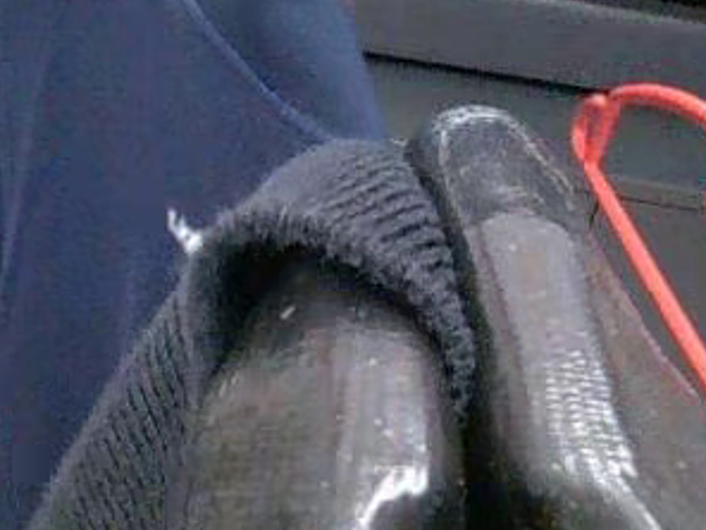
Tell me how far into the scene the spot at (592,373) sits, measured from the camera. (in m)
~0.061 metres
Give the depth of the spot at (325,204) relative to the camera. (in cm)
~6.9 centimetres
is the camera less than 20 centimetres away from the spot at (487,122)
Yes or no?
Yes
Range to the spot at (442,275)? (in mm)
~67 millimetres
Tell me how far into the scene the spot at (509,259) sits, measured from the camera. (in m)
~0.069 metres
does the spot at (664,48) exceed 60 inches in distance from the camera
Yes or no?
No
